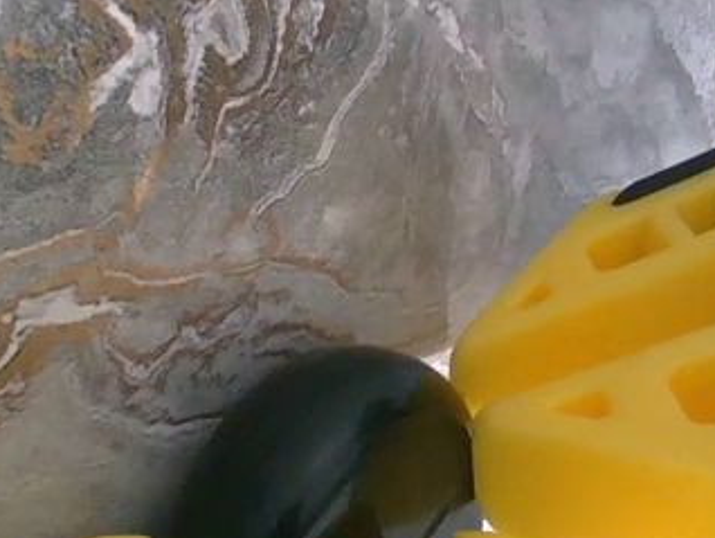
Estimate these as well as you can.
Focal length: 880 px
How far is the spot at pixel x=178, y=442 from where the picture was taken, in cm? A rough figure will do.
Around 10 cm.
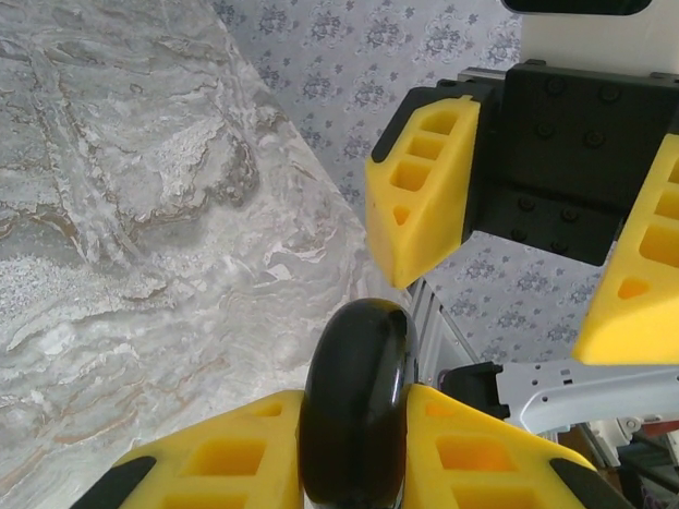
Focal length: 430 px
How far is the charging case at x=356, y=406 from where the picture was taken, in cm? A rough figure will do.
Around 8 cm.
